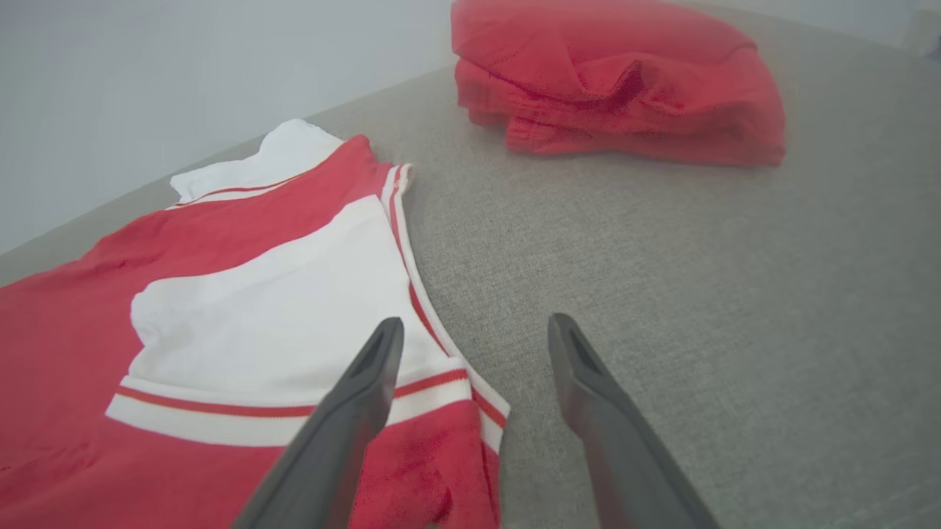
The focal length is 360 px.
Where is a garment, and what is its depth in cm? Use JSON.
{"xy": [632, 76], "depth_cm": 15.4}
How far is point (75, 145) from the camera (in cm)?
52.8
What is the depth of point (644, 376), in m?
0.116
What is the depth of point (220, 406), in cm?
13.7
